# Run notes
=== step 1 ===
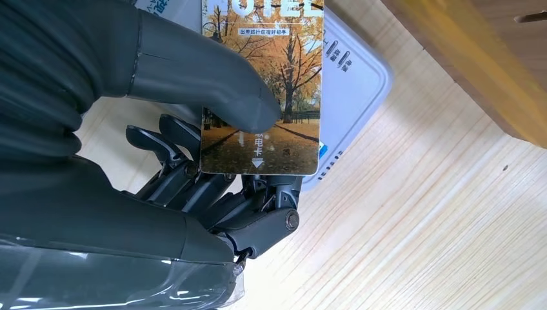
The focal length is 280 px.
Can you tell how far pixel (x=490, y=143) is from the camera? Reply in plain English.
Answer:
It's about 193 mm away.
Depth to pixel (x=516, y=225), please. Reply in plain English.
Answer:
211 mm, roughly.
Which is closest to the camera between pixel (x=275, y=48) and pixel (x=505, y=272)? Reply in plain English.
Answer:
I'd say pixel (x=275, y=48).
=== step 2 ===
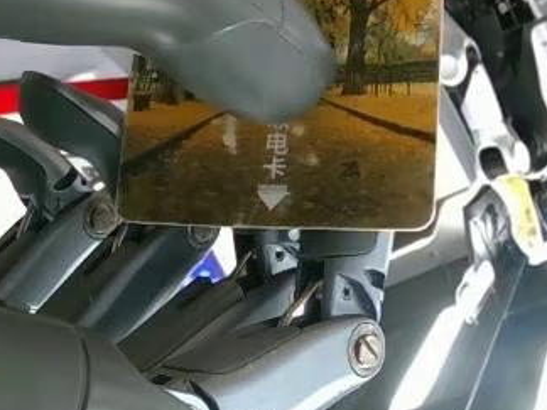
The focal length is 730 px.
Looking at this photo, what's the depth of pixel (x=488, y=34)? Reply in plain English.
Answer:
Its depth is about 1820 mm.
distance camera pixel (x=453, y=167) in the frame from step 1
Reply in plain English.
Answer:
Estimated at 197 mm.
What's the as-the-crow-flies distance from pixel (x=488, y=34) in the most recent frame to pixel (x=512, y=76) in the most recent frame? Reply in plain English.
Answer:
127 mm or so.
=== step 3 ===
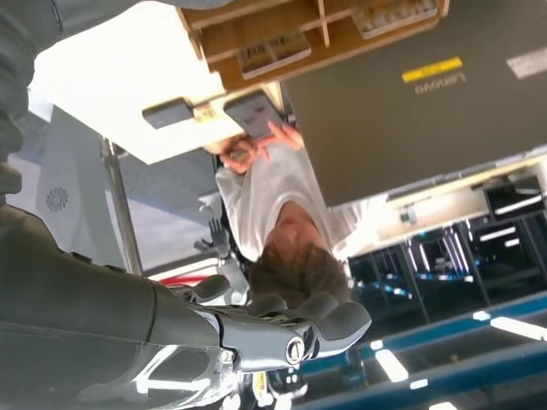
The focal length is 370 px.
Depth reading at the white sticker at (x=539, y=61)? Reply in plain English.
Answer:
Maybe 415 mm.
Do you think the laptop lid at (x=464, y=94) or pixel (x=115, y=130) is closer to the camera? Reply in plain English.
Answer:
the laptop lid at (x=464, y=94)
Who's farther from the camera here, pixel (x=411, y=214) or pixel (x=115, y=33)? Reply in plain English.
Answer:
Pixel (x=411, y=214) is further away.
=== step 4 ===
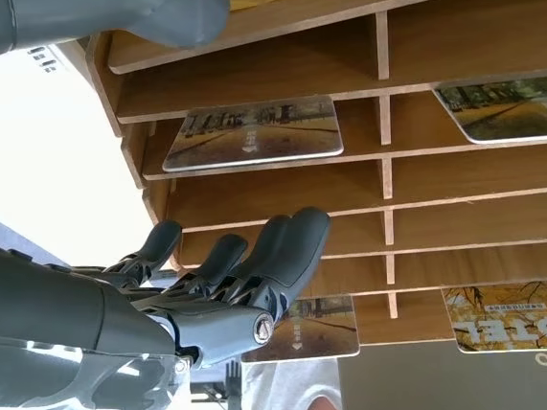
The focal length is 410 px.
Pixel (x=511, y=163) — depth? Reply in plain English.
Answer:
I'd estimate 166 mm.
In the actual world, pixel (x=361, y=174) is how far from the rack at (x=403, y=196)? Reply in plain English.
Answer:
Straight line: 20 mm.
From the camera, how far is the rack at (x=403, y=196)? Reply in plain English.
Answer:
168 mm, roughly.
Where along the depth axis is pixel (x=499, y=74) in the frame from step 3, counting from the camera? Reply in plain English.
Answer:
That's 417 mm.
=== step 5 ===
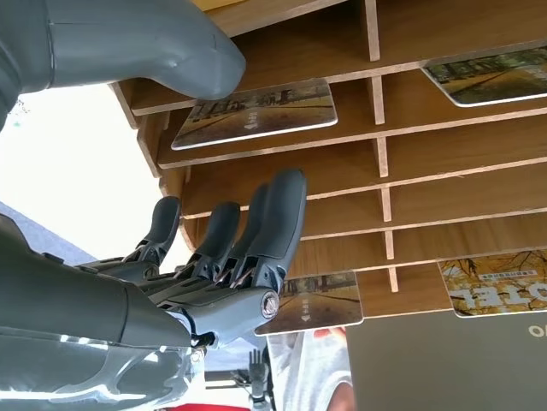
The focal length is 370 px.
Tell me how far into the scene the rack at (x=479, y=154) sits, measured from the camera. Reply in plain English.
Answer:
157 mm from the camera.
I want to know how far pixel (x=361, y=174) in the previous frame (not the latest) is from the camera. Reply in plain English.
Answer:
Pixel (x=361, y=174) in the previous frame (not the latest) sits about 178 mm away.
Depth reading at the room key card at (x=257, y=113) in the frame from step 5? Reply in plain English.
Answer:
124 mm from the camera.
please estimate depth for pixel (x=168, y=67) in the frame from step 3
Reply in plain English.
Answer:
Around 455 mm.
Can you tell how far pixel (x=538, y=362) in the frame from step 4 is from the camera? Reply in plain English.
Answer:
318 mm or so.
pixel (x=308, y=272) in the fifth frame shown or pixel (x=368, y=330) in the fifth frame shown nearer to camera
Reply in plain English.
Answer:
Pixel (x=308, y=272) in the fifth frame shown is nearer.
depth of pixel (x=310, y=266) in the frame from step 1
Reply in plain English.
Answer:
Close to 211 mm.
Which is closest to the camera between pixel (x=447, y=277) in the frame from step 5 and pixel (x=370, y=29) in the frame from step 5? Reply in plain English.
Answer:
The nearer one is pixel (x=370, y=29) in the frame from step 5.
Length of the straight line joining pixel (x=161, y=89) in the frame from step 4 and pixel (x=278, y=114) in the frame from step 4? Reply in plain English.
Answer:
Around 49 mm, point to point.
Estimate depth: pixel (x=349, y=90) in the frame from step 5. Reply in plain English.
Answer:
That's 161 mm.
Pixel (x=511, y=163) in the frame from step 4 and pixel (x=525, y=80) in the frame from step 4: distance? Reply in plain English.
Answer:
Approximately 40 mm.
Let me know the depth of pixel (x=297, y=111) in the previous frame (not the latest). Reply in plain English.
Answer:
It's roughly 138 mm from the lens.
